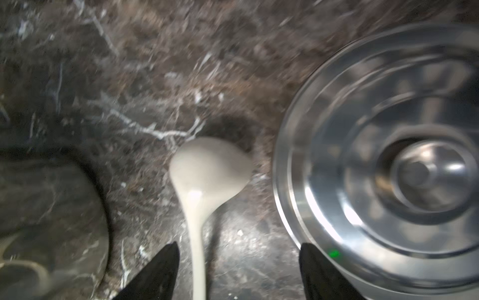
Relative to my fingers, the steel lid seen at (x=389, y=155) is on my right.
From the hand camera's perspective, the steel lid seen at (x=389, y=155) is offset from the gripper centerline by 1.6 cm up.
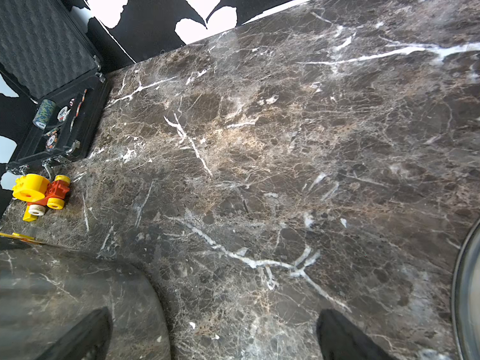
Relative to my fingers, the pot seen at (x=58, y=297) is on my left.
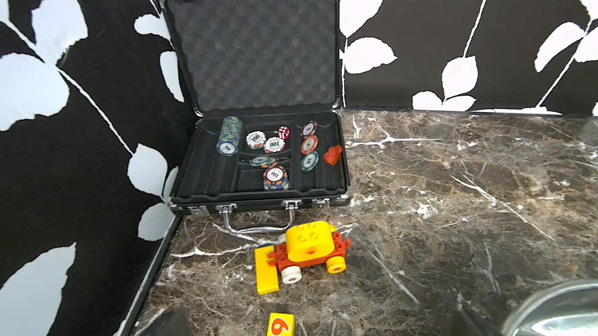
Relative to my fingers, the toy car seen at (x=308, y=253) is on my left.
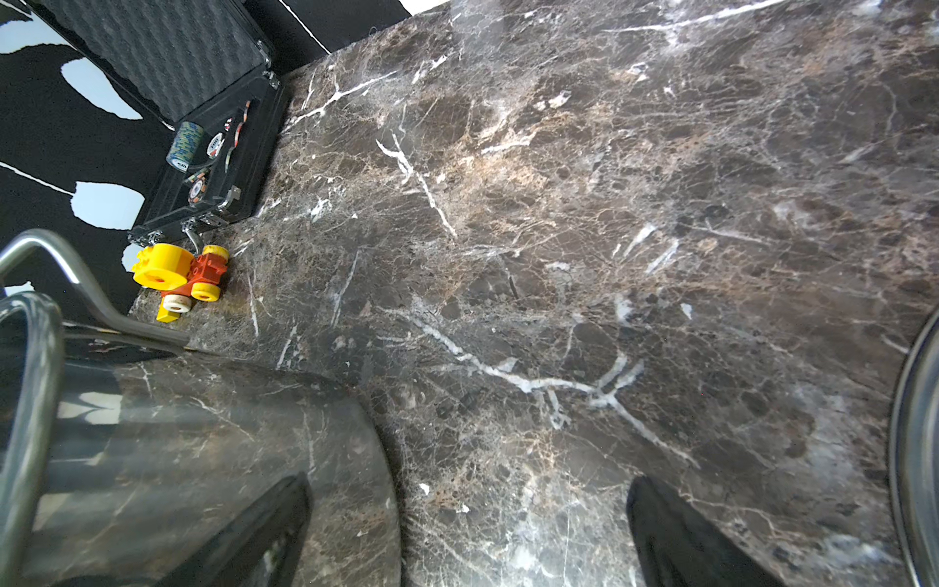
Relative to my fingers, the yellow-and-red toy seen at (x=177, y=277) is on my left.
